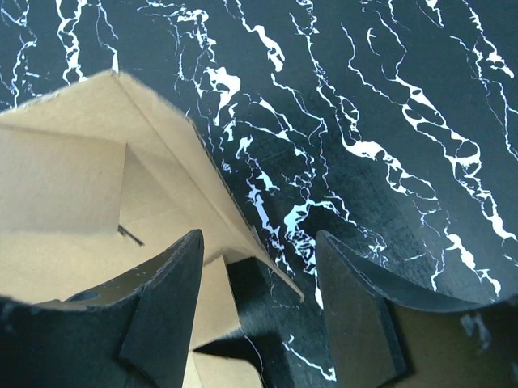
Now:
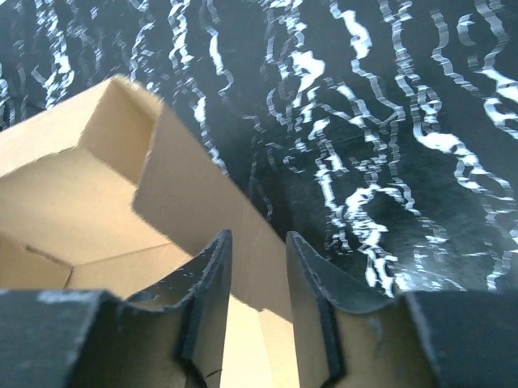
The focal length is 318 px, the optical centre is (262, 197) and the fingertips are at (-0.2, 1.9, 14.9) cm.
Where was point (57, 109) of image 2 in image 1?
out of view
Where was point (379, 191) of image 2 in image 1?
[316, 205]
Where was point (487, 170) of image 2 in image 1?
[410, 174]
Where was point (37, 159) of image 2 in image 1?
out of view
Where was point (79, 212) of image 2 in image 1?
out of view
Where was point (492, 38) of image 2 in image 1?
[398, 49]
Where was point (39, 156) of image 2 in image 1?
out of view
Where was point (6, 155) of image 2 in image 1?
out of view
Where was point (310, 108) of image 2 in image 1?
[231, 126]
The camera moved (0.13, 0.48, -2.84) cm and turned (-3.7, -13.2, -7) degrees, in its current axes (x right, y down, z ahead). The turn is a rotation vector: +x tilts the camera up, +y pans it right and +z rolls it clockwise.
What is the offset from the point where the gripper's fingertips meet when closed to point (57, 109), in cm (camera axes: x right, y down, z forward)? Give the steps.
In image 1: out of view, so can't triangulate
Estimated depth ~ 19.2 cm
Right of the camera ~ -12.5 cm
Down from the camera ~ -5.4 cm
Offset = (right, down, depth) - fingertips = (-12.5, -5.4, 19.2) - (-0.2, 1.9, 14.9) = (-12.3, -7.3, 4.3) cm
Would the fingertips close on that exact spot? no
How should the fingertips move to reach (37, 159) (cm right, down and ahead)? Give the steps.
In image 1: out of view, so can't triangulate
Estimated depth ~ 16.8 cm
Right of the camera = (x - centre x) * depth / focal length = (37 - 262) * 16.8 / 318 = -11.9 cm
Down from the camera = (y - centre y) * depth / focal length = (159 - 197) * 16.8 / 318 = -2.0 cm
Offset = (right, down, depth) - fingertips = (-11.9, -2.0, 16.8) - (-0.2, 1.9, 14.9) = (-11.7, -3.9, 1.9) cm
Would the fingertips close on that exact spot? no
